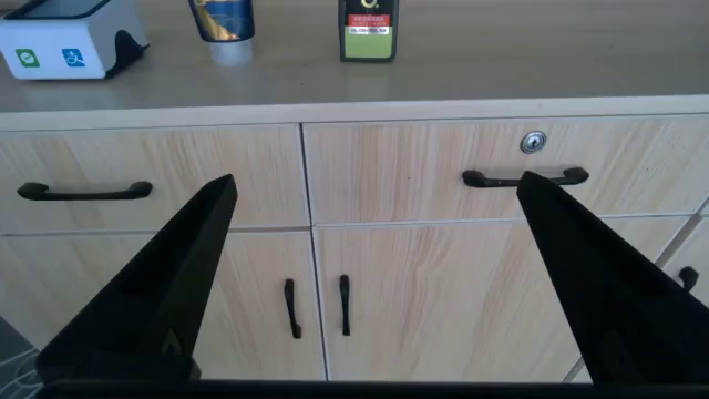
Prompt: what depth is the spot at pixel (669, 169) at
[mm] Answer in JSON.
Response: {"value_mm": 341}

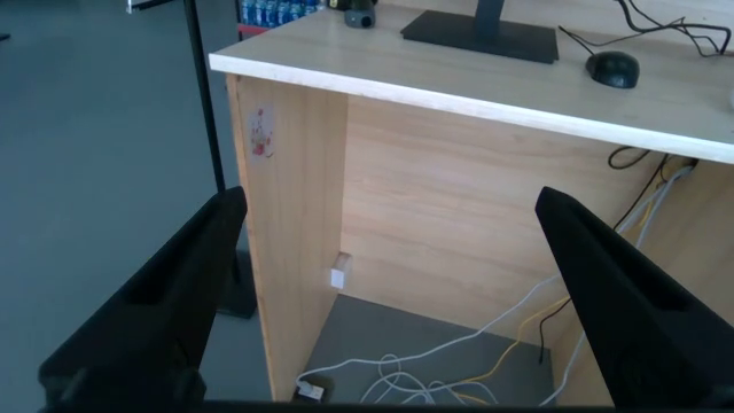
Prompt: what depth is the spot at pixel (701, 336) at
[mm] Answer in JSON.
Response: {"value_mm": 71}

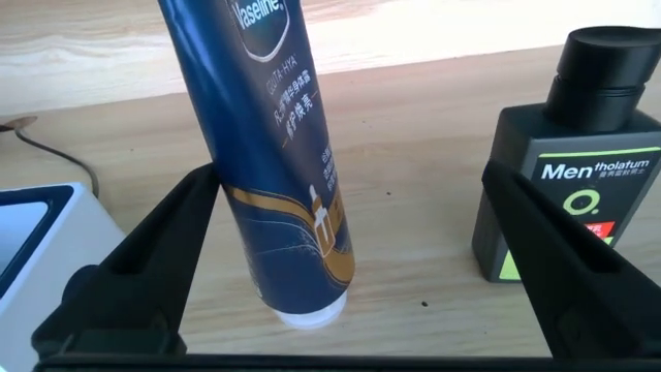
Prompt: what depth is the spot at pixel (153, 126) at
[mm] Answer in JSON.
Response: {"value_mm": 407}

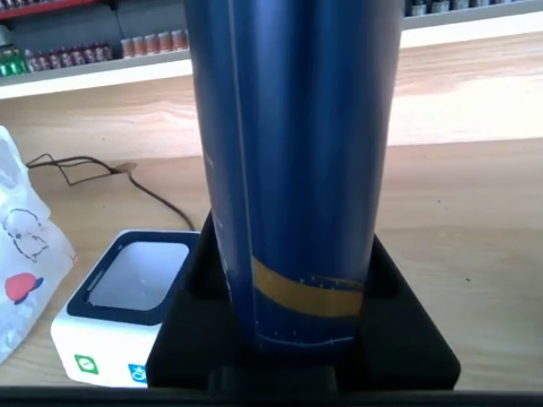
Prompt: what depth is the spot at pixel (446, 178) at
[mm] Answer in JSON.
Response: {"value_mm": 445}

